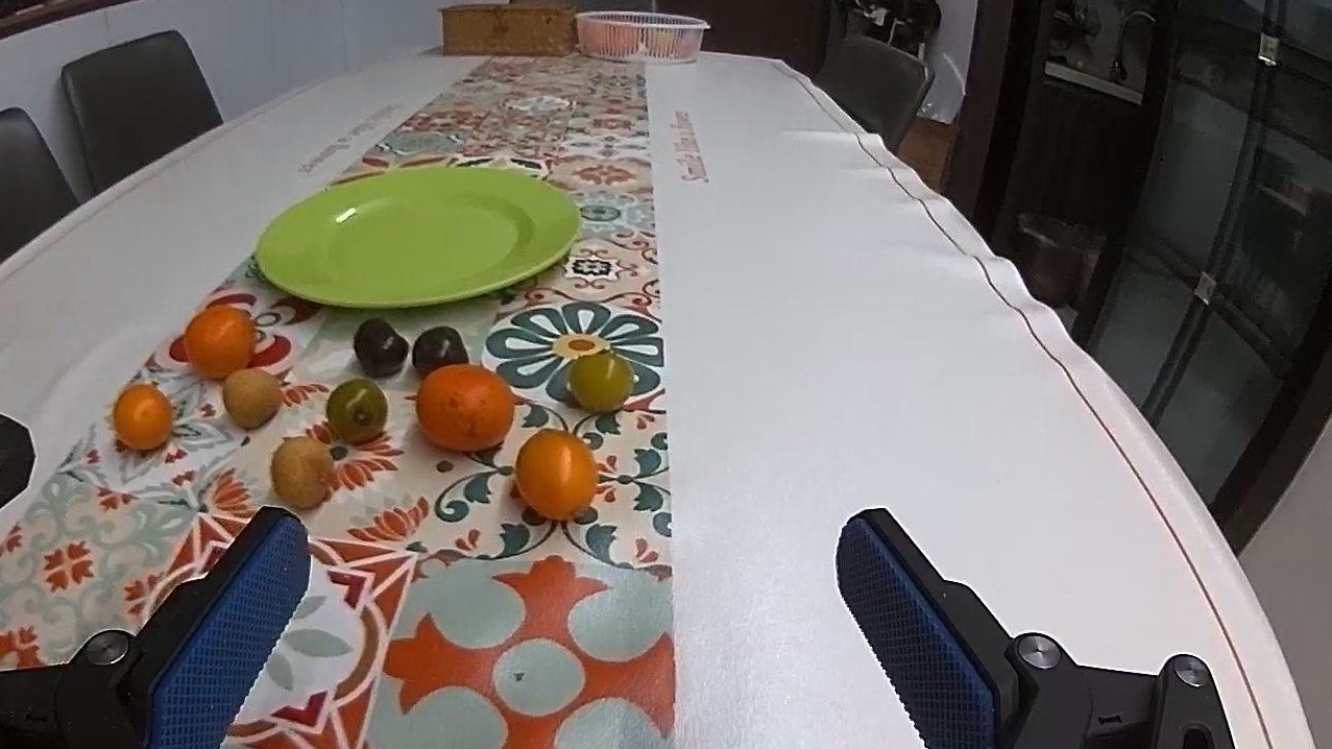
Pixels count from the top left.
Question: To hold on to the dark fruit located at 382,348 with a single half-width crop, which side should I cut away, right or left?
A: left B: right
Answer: B

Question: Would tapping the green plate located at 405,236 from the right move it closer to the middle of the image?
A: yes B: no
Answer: B

